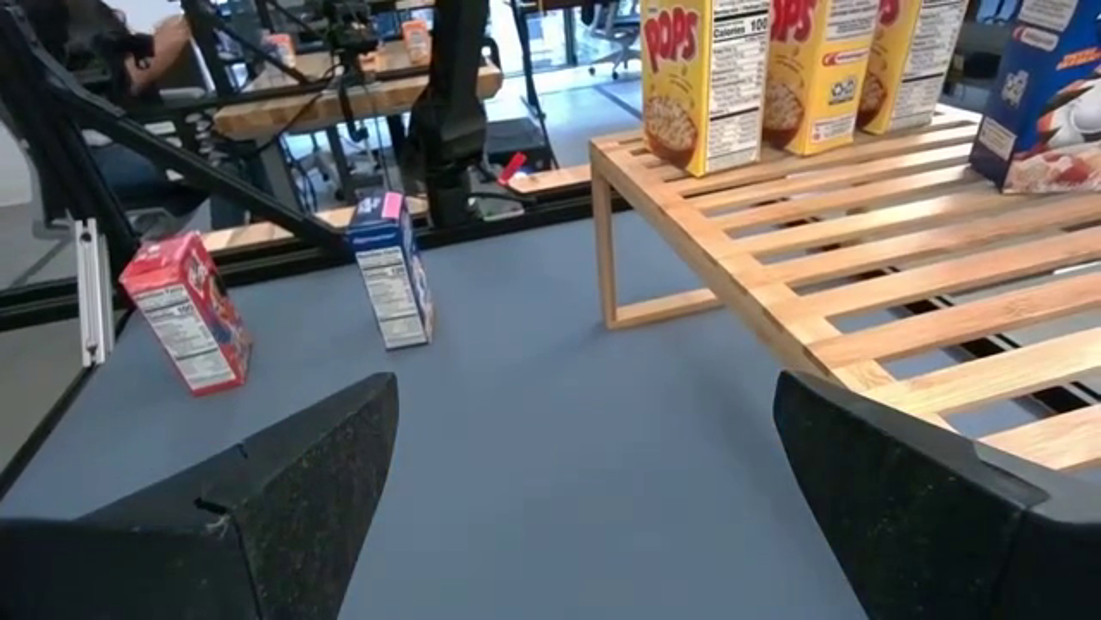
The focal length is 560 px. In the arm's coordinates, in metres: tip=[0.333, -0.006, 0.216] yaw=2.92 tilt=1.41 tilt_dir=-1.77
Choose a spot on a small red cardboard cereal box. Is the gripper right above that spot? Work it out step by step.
Small red cardboard cereal box: pixel (169, 278)
Spot straight below the gripper: below the image
Error right in the image: about -0.314 m
Error up in the image: about 0.292 m
Image right, in the arm's axes = (cos(yaw), sin(yaw)) = (cos(2.92), sin(2.92)) = (-0.976, 0.220)
Image up, in the arm's axes = (-sin(yaw), cos(yaw)) = (-0.220, -0.976)
Move = error right * image right + error up * image up = -0.314 * (-0.976, 0.220) + 0.292 * (-0.220, -0.976) = (0.242, -0.354) m
Goal = tip + move = (0.333, -0.006) + (0.242, -0.354) = (0.575, -0.360) m
Distance to move = sqrt(0.242^2 + (-0.354)^2) = 0.429 m
Lined up (within 0.02 m)? 0.429 >= 0.02, so no
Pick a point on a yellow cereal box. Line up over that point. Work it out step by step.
Yellow cereal box: pixel (706, 35)
Spot straight below the gripper: below the image
Error right in the image: about 0.076 m
Error up in the image: about 0.235 m
Image right, in the arm's axes = (cos(yaw), sin(yaw)) = (cos(2.92), sin(2.92)) = (-0.976, 0.220)
Image up, in the arm's axes = (-sin(yaw), cos(yaw)) = (-0.220, -0.976)
Move = error right * image right + error up * image up = 0.076 * (-0.976, 0.220) + 0.235 * (-0.220, -0.976) = (-0.126, -0.213) m
Goal = tip + move = (0.333, -0.006) + (-0.126, -0.213) = (0.207, -0.219) m
Distance to move = sqrt((-0.126)^2 + (-0.213)^2) = 0.247 m
Lined up to begin with (within 0.02 m)? 0.247 >= 0.02, so no
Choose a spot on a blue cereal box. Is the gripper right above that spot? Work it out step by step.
Blue cereal box: pixel (1038, 143)
Spot straight below the gripper: below the image
Error right in the image: about 0.221 m
Error up in the image: about 0.180 m
Image right, in the arm's axes = (cos(yaw), sin(yaw)) = (cos(2.92), sin(2.92)) = (-0.976, 0.220)
Image up, in the arm's axes = (-sin(yaw), cos(yaw)) = (-0.220, -0.976)
Move = error right * image right + error up * image up = 0.221 * (-0.976, 0.220) + 0.180 * (-0.220, -0.976) = (-0.255, -0.127) m
Goal = tip + move = (0.333, -0.006) + (-0.255, -0.127) = (0.078, -0.133) m
Distance to move = sqrt((-0.255)^2 + (-0.127)^2) = 0.285 m
Lined up (within 0.02 m)? 0.285 >= 0.02, so no
